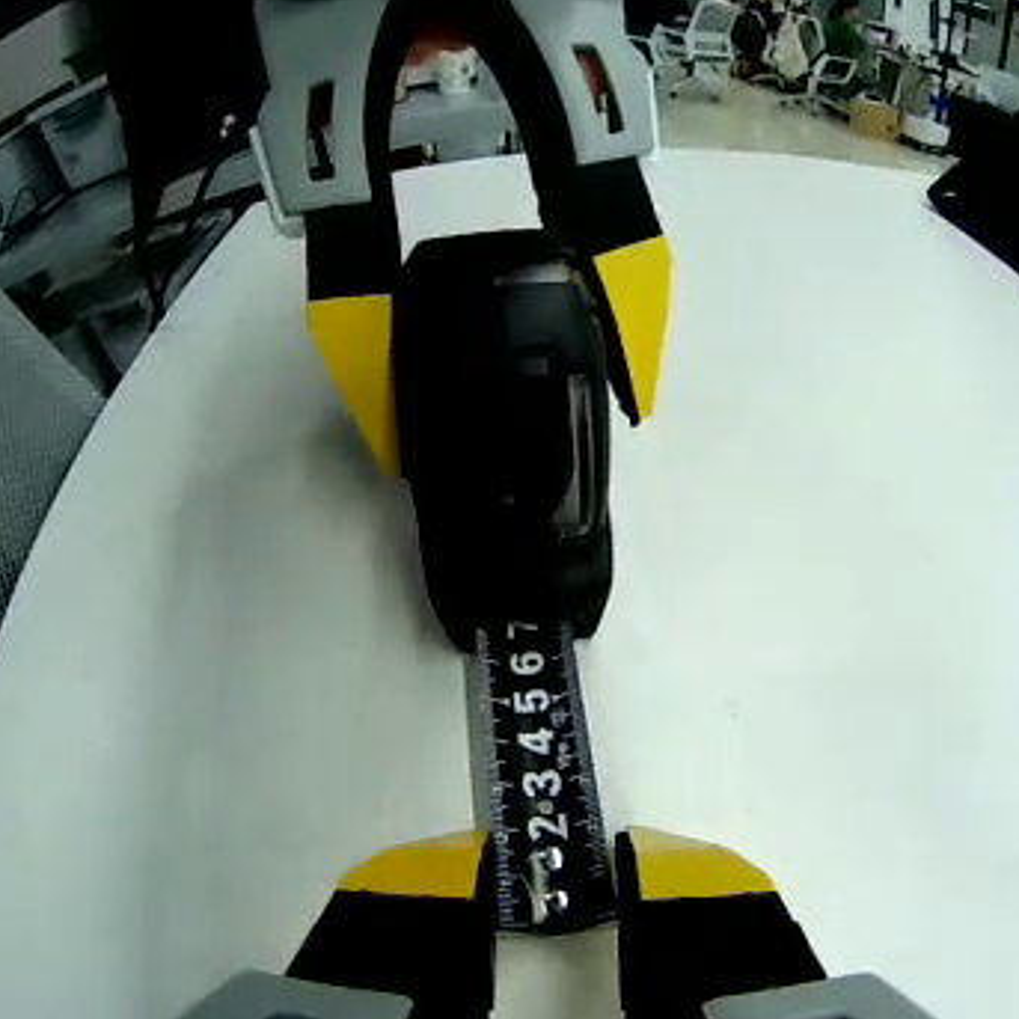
Prompt: Set the gripper width for the tape measure: how wide is it, in meters? Digits only.
Response: 0.023

Prompt: How far from the camera would you say the tape measure is, in meters? Digits only.
Response: 0.143

